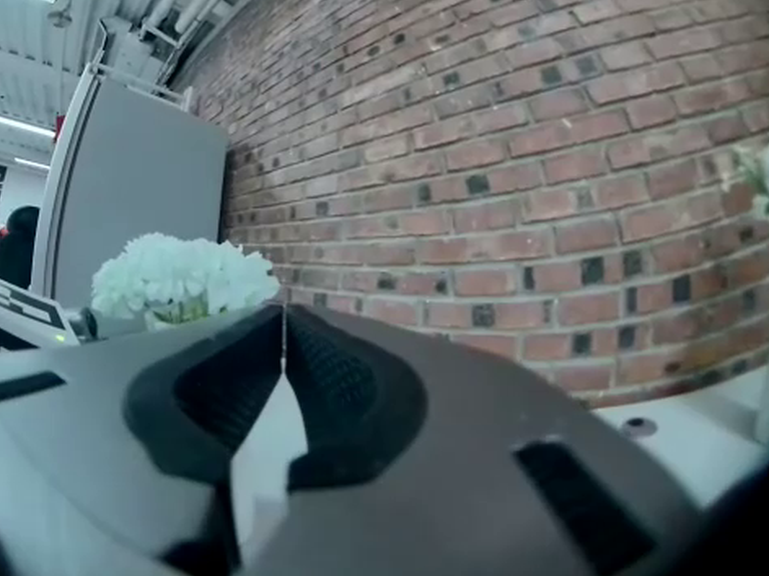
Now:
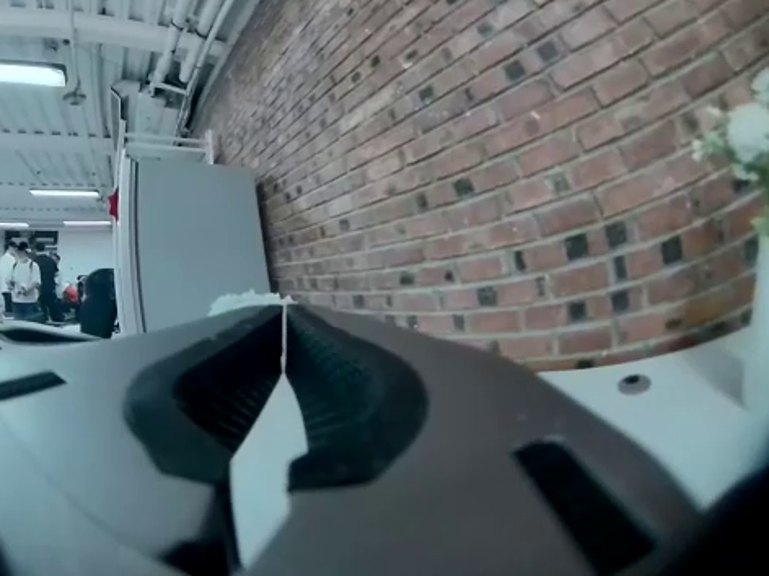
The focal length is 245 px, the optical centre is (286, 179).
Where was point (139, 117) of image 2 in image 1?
[120, 59]
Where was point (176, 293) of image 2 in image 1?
[103, 246]
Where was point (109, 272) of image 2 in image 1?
[36, 211]
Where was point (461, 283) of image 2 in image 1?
[455, 297]
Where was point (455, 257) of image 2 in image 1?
[453, 265]
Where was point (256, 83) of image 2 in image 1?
[256, 46]
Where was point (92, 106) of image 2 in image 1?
[75, 35]
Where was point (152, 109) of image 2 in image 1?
[136, 55]
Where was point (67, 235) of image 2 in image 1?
[15, 173]
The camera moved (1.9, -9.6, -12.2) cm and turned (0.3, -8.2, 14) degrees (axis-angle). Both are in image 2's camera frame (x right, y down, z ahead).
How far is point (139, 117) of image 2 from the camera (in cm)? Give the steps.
In image 1: (120, 59)
Lens distortion: too large to triangulate
Estimated depth ≈ 213.9 cm
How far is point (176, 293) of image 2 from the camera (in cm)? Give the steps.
In image 1: (103, 246)
Lens distortion: too large to triangulate
Estimated depth ≈ 73.5 cm
